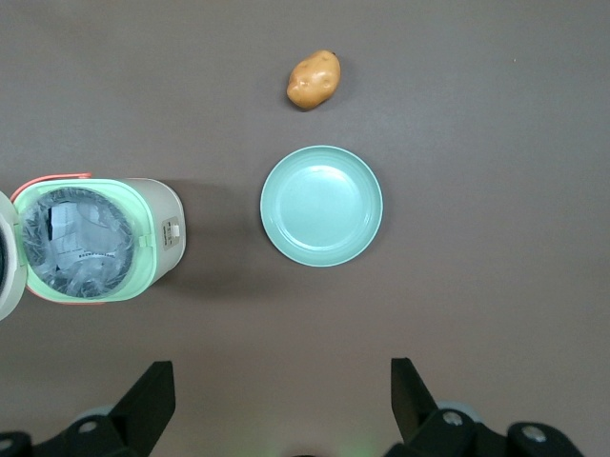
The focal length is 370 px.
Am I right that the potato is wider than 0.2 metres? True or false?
False.
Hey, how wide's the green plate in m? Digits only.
0.198
